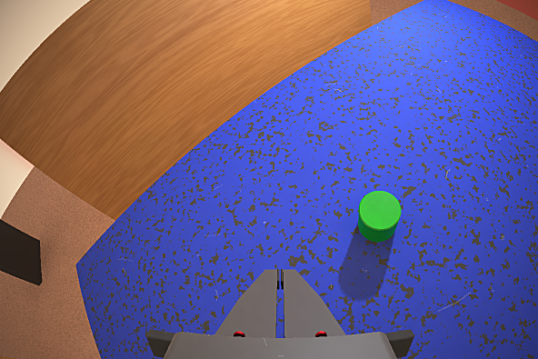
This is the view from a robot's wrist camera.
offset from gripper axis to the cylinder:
Right by 0.085 meters, up by 0.026 meters.
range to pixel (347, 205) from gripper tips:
0.121 meters.
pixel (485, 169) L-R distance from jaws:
Right by 0.240 meters.
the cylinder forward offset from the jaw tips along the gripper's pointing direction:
0.047 meters.
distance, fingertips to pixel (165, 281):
0.176 meters.
